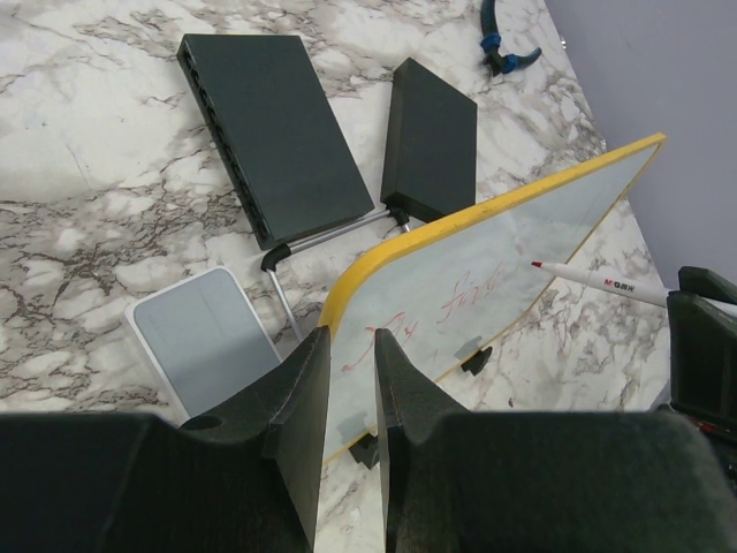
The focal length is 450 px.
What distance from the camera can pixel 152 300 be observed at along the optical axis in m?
0.264

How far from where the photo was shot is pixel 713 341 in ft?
0.711

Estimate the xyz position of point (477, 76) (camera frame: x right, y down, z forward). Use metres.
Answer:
(0.130, -0.255, 0.558)

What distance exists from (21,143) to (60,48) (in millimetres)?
72

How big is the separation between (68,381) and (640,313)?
701 millimetres

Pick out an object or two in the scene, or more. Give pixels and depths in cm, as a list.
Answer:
- marker (599, 280): 25.1 cm
- small white slab (202, 334): 27.5 cm

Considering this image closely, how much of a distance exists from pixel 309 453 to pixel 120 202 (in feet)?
0.815

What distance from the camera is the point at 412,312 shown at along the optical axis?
20.6 centimetres

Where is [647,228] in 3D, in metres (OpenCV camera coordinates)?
(0.463, -0.090, 0.752)

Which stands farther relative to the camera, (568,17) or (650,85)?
(568,17)

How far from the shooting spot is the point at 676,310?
219mm

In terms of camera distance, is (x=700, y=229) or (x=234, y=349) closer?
(x=234, y=349)

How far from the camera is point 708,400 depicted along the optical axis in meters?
0.236

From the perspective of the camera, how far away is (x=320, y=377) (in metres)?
0.127

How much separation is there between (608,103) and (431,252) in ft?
2.396

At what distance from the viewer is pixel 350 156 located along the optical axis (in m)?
0.375

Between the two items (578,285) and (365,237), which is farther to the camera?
(578,285)

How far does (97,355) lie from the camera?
0.259 metres
